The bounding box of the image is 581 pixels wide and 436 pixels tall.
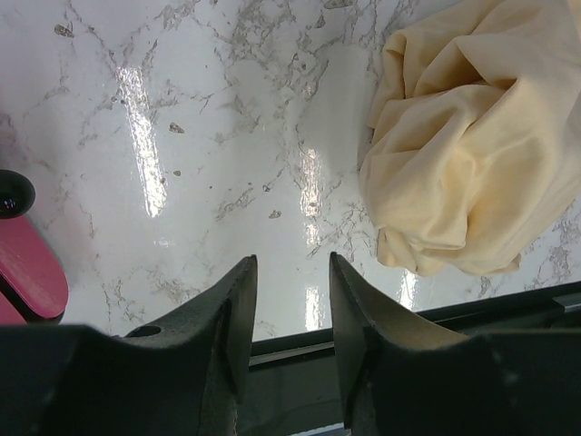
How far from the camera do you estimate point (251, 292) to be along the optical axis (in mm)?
129

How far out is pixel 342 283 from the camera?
11.3cm

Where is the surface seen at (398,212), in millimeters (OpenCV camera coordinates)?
(59, -4, 204)

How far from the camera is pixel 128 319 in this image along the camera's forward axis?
1.034 ft

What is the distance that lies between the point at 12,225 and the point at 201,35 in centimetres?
17.8

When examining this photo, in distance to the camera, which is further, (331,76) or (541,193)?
(331,76)

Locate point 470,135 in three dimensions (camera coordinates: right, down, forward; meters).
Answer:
(0.087, -0.041, 0.175)

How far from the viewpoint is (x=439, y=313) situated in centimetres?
41.1

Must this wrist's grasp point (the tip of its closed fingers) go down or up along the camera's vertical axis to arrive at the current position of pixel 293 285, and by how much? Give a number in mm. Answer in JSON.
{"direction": "down", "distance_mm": 45}

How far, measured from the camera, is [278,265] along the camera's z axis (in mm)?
328

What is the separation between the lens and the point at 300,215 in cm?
31.1

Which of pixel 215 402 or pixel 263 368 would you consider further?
pixel 263 368

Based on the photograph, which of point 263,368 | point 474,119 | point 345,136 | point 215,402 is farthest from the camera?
point 263,368

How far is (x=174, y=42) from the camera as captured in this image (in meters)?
0.234

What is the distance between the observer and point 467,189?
20.9cm

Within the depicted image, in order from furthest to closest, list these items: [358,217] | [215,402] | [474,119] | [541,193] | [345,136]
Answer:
[358,217], [345,136], [541,193], [474,119], [215,402]

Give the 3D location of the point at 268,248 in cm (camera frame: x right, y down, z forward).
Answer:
(-2.5, 2.6, 31.8)

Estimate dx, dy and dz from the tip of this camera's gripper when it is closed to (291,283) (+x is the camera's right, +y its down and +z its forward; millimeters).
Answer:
(-2, 43, 192)

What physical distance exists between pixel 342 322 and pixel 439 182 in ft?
0.374

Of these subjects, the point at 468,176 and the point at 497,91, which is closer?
the point at 497,91

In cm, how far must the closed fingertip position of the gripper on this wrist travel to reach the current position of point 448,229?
11.5

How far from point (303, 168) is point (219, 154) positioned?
6.9cm

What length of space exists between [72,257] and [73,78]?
13.6cm

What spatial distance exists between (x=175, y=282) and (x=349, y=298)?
245 mm

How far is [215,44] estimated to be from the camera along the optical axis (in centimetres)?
24.0

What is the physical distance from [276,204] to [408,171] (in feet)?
0.437

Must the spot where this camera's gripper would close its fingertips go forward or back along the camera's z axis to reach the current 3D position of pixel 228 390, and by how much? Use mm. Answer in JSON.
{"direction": "back", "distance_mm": 61}
